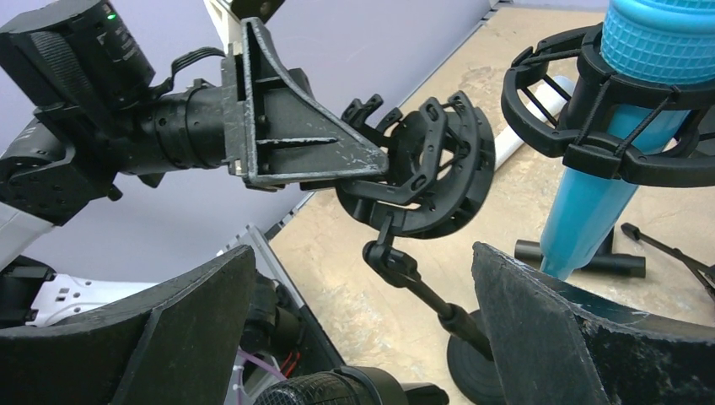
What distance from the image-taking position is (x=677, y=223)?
0.39 metres

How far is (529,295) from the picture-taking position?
3.82 inches

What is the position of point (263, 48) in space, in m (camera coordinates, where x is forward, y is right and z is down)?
(0.214, -0.059, -0.094)

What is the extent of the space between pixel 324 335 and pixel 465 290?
21.7 cm

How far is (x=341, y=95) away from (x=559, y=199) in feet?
2.00

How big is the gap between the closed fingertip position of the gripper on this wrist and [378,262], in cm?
8.1

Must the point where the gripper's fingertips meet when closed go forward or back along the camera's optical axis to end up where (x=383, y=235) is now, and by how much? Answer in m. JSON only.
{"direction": "forward", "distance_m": 0.073}

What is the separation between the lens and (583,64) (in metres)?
0.14

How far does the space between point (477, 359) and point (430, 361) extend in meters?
0.06

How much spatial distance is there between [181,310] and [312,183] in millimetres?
201

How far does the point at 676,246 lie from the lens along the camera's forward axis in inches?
15.04

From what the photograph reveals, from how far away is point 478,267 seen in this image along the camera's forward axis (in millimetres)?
139

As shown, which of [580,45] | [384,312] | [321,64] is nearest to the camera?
[580,45]

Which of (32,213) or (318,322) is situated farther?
(318,322)

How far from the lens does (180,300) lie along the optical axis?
0.09 metres

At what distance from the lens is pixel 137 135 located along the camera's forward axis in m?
0.25

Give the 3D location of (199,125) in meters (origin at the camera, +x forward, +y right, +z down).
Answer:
(0.244, -0.110, -0.055)

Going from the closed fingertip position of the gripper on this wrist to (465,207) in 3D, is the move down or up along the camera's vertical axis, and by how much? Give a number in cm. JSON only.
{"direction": "up", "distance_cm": 2.6}

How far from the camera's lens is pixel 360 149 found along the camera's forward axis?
0.22 meters

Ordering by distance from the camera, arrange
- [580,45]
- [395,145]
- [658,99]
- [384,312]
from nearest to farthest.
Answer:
[658,99] → [580,45] → [395,145] → [384,312]

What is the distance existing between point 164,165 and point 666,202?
20.09 inches

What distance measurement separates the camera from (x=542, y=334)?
90 mm

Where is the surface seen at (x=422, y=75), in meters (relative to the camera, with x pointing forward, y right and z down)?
(0.829, 0.131, -0.299)

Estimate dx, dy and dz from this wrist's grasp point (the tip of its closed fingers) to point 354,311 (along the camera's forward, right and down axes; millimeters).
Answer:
(393, -13, 128)

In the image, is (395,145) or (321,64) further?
(321,64)

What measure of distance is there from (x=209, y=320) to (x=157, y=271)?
2.371 ft

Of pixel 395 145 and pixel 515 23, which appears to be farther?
pixel 515 23
